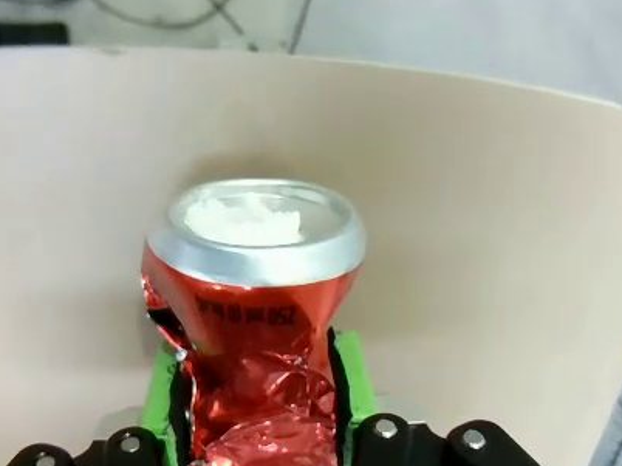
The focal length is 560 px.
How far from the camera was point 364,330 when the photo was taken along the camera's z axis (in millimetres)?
174

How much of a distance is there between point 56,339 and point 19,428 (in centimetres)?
4.0

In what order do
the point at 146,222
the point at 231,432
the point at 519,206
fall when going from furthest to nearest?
the point at 519,206, the point at 146,222, the point at 231,432

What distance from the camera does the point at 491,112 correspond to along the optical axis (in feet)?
0.521

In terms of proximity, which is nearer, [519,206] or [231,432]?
[231,432]

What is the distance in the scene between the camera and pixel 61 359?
6.21 inches

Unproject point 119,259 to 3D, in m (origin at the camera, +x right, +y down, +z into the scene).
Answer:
(-0.053, 0.007, 0.151)

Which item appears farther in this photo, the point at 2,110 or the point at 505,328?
the point at 505,328

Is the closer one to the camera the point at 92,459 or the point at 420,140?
the point at 92,459

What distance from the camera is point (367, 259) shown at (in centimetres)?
16.6

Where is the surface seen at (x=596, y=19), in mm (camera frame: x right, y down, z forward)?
(638, -463, 1070)

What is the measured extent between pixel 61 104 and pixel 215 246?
2.44 inches

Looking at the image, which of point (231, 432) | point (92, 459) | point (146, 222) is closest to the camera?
point (92, 459)

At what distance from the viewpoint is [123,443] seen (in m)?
0.100

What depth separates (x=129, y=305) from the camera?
15.6 cm

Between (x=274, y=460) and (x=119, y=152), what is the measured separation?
88mm

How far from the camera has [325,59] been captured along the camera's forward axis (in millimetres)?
145

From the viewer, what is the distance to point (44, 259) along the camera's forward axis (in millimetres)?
147

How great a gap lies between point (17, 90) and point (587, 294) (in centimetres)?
19.6

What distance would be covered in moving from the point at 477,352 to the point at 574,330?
4.2 centimetres

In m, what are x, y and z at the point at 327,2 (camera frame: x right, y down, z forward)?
(0.037, -0.417, 0.965)

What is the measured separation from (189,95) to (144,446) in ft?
0.286

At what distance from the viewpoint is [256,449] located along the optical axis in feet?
0.414
